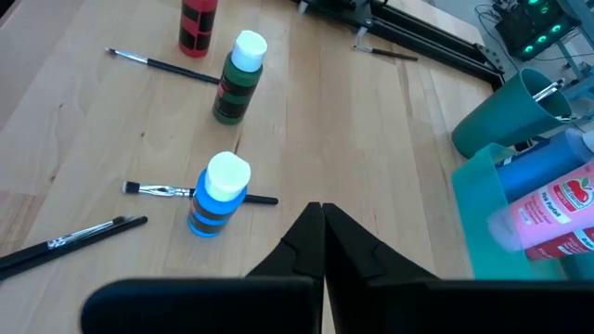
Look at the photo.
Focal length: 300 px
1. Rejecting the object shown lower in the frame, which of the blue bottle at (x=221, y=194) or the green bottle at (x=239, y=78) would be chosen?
The green bottle
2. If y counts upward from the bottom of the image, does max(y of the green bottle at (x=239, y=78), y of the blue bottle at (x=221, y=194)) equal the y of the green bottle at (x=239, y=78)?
Yes
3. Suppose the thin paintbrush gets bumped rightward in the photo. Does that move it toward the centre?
Yes
